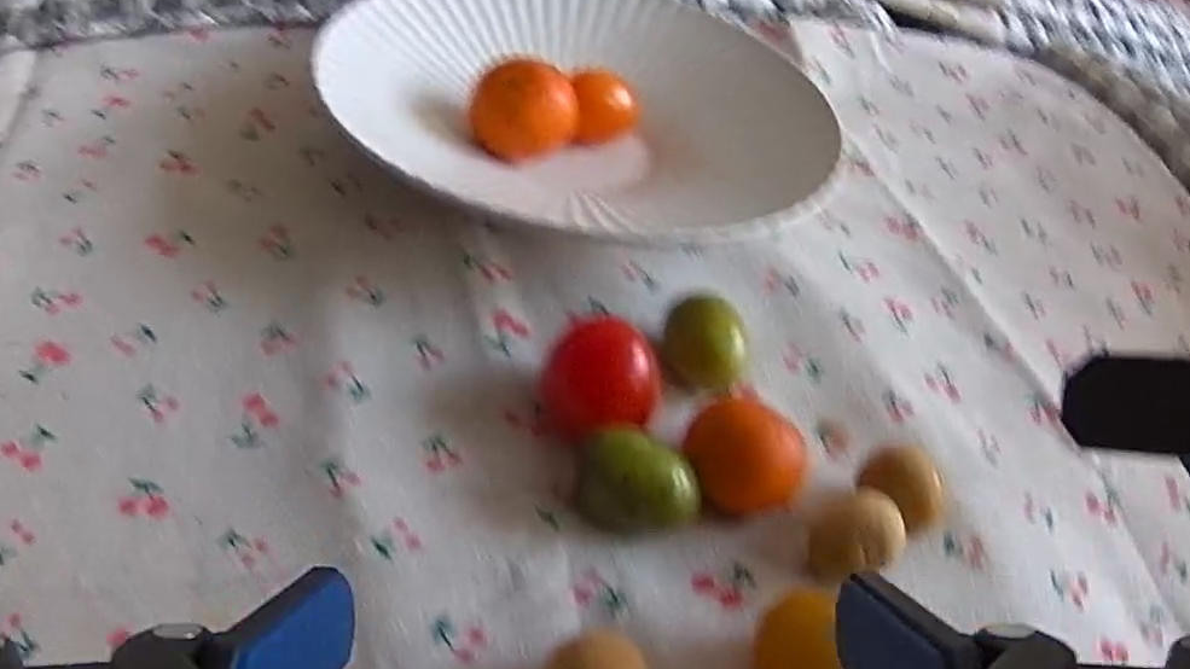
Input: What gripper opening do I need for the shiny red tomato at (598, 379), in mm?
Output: 34 millimeters
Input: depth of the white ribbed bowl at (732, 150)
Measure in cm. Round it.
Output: 37 centimeters
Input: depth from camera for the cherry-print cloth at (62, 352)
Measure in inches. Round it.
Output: 10 inches
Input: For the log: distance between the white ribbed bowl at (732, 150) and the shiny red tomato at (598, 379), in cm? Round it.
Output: 16 centimeters
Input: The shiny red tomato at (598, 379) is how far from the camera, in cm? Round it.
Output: 25 centimeters
